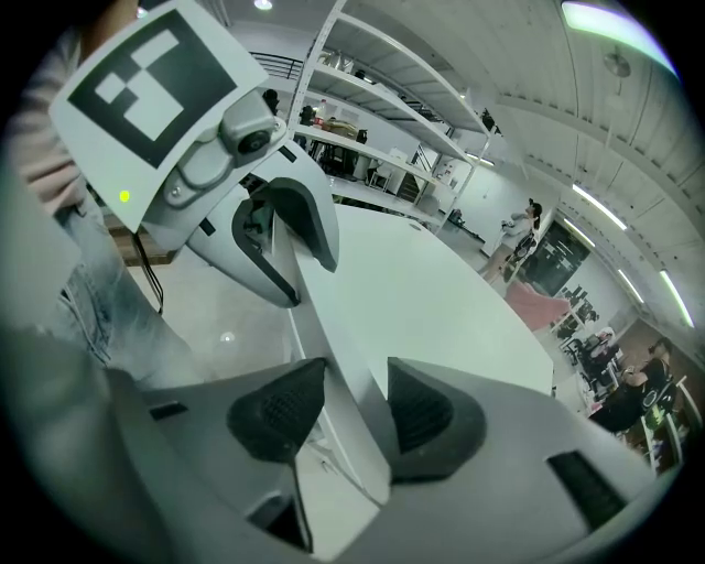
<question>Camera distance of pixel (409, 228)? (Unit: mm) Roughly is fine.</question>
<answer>641</answer>
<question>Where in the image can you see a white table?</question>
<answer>(441, 291)</answer>
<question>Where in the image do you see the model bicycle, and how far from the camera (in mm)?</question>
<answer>model bicycle not visible</answer>
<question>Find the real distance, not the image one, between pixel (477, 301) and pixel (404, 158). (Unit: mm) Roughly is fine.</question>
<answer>1566</answer>
